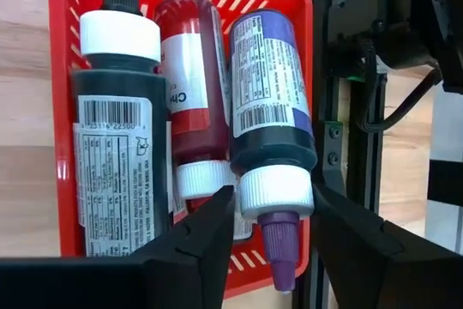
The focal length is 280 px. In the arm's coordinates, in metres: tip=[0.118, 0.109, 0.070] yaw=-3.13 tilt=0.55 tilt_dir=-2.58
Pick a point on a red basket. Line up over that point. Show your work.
Red basket: pixel (58, 129)
Going straight down, the gripper lands at: (280, 200)
Gap right in the picture ≈ -0.075 m
Gap up in the picture ≈ 0.027 m
Picture right, in the arm's axes = (cos(yaw), sin(yaw)) = (cos(-3.13), sin(-3.13)) = (-1.000, -0.012)
Picture up, in the arm's axes = (-sin(yaw), cos(yaw)) = (0.012, -1.000)
Move = gap right · picture right + gap up · picture up = -0.075 · (-1.000, -0.012) + 0.027 · (0.012, -1.000) = (0.075, -0.026) m
Target = tip + move = (0.118, 0.109) + (0.075, -0.026) = (0.193, 0.083) m
Length of the move = √(0.075² + (-0.026)²) = 0.079 m
Lined up before moving (within 0.02 m)? 0.079 ≥ 0.02, so no
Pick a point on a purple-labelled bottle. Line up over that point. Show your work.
Purple-labelled bottle: pixel (271, 129)
Going straight down, the gripper lands at: (280, 200)
Gap right in the picture ≈ -0.007 m
Gap up in the picture ≈ 0.028 m
Picture right, in the arm's axes = (cos(yaw), sin(yaw)) = (cos(-3.13), sin(-3.13)) = (-1.000, -0.012)
Picture up, in the arm's axes = (-sin(yaw), cos(yaw)) = (0.012, -1.000)
Move = gap right · picture right + gap up · picture up = -0.007 · (-1.000, -0.012) + 0.028 · (0.012, -1.000) = (0.007, -0.028) m
Target = tip + move = (0.118, 0.109) + (0.007, -0.028) = (0.125, 0.081) m
Length of the move = √(0.007² + (-0.028)²) = 0.029 m
Lined up before moving (within 0.02 m)? 0.029 ≥ 0.02, so no
